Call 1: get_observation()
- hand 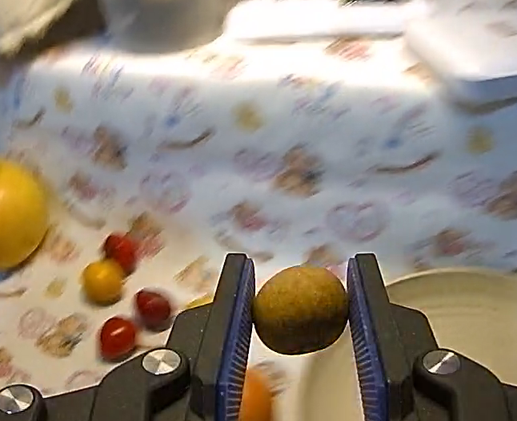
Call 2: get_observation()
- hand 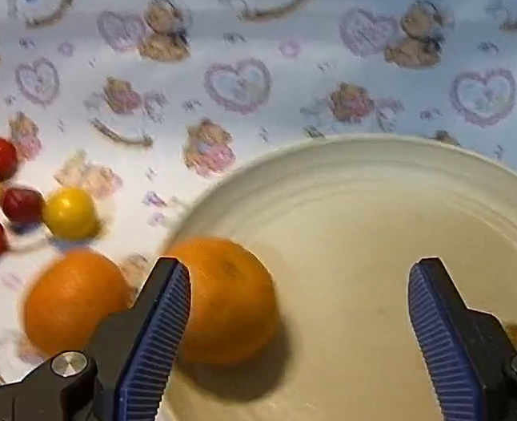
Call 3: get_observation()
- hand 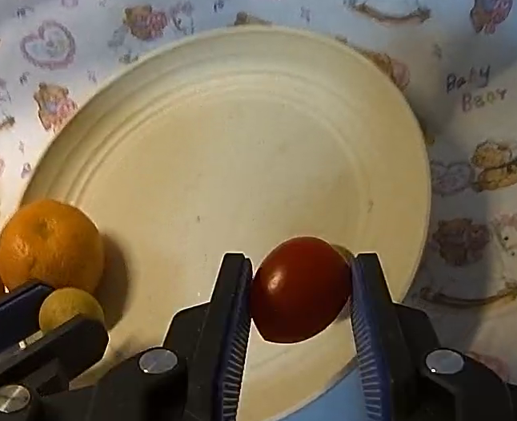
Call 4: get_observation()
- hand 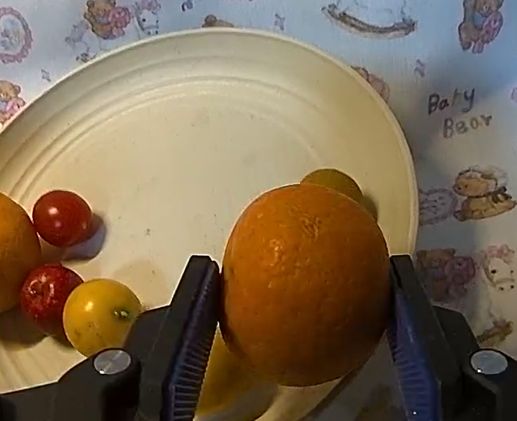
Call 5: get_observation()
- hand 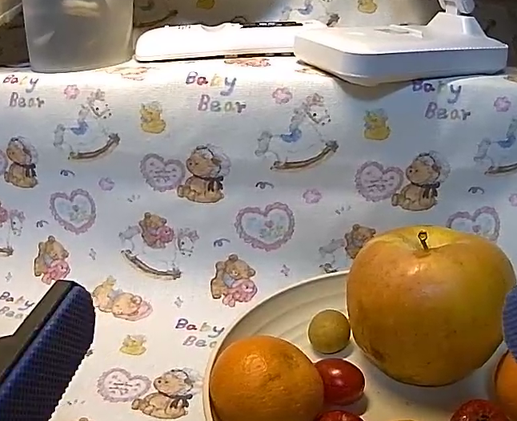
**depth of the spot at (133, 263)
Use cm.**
32.8 cm

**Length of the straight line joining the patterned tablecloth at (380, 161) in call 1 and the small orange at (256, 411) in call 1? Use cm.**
15.0 cm

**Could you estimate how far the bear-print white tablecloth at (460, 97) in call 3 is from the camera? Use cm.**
23.3 cm

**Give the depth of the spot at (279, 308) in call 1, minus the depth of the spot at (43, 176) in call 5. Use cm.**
-20.3 cm

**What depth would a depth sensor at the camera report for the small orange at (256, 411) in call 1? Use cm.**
21.9 cm

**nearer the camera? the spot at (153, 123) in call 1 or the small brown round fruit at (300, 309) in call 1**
the small brown round fruit at (300, 309) in call 1

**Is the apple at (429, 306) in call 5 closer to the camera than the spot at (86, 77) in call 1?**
yes

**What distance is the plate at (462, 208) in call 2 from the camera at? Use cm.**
23.0 cm

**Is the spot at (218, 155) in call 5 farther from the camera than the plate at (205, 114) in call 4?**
yes

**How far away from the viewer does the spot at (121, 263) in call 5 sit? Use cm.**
32.9 cm

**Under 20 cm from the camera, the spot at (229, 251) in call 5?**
no

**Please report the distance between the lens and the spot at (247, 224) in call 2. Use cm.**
23.8 cm

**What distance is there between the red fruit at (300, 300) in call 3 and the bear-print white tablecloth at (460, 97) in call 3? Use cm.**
16.8 cm

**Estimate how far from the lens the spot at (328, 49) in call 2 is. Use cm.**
23.3 cm

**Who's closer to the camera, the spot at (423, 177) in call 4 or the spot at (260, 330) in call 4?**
the spot at (260, 330) in call 4

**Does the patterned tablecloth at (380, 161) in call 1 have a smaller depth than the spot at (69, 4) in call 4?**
no

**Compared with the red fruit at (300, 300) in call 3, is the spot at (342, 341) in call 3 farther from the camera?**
yes

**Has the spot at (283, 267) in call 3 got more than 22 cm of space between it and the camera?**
no

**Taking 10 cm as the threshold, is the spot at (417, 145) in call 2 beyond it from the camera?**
yes

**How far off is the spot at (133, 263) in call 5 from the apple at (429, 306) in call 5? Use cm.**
20.3 cm

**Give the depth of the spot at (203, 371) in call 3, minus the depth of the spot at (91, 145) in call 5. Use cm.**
-21.6 cm

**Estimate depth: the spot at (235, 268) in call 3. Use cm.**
11.7 cm

